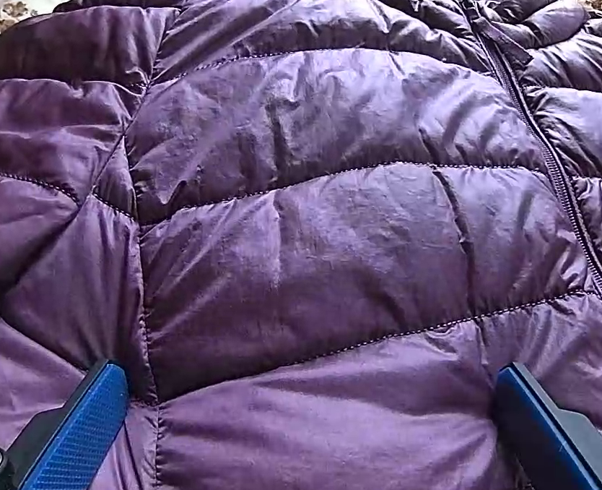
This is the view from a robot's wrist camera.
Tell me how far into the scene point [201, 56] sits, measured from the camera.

around 0.159 meters

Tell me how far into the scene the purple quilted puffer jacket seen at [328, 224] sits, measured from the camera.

around 0.124 meters

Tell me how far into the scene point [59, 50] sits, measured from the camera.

around 0.151 meters

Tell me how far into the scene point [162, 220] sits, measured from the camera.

around 0.122 meters

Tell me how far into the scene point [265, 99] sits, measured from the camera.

around 0.150 meters

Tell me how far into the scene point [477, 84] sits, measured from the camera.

around 0.176 meters

